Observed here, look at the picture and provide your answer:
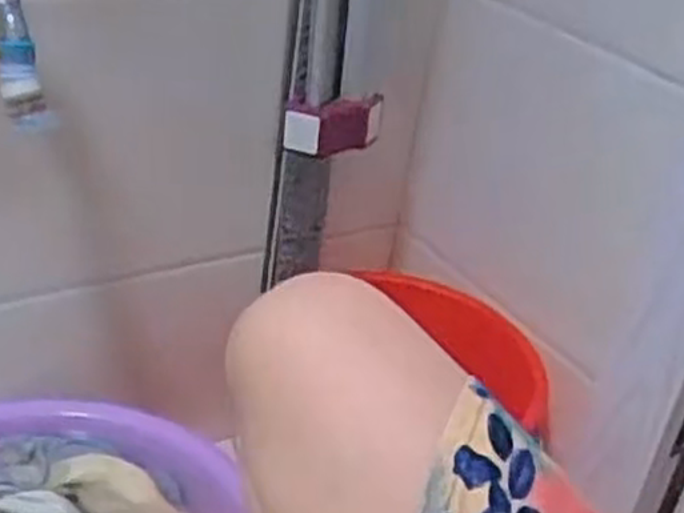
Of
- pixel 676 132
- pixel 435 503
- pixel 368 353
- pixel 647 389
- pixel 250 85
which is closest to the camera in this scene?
pixel 435 503

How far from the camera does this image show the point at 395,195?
43.02 inches

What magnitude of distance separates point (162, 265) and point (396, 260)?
1.010 feet

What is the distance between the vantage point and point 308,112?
2.808 feet

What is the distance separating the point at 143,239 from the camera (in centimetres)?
94.6

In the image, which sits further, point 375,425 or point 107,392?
point 107,392

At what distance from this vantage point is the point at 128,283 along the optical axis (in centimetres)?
97.4

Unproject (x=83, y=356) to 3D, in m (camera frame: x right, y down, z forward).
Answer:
(-0.272, 0.105, 1.001)

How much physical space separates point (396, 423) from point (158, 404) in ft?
2.06

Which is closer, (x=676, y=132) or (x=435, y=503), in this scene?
(x=435, y=503)

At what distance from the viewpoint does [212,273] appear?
102.6 centimetres

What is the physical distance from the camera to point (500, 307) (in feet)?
3.17

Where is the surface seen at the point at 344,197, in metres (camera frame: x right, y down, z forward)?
(0.003, -0.066, 1.086)

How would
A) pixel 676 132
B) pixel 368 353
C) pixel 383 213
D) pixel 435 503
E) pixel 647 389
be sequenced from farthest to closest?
pixel 383 213 > pixel 647 389 > pixel 676 132 > pixel 368 353 > pixel 435 503

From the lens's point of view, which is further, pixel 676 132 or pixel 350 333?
pixel 676 132

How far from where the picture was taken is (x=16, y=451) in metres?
0.92

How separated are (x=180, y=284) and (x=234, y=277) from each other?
2.50 inches

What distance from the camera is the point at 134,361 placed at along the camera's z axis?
3.417 feet

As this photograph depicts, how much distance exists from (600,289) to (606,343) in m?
0.05

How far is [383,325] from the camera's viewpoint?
0.55 m

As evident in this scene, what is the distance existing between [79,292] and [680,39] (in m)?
0.59

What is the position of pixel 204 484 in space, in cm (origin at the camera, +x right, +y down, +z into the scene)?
(-13.2, 22.0, 92.0)

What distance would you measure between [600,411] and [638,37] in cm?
35.1
